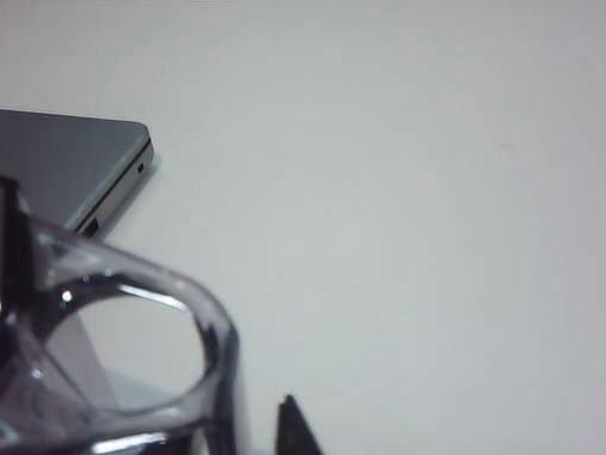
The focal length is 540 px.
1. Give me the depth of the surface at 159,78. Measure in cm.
34 cm
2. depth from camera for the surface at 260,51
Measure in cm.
36 cm
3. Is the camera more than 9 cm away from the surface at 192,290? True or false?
true
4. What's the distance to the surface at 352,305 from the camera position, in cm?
20 cm
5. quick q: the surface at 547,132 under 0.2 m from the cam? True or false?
false
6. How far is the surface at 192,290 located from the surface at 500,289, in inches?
4 in
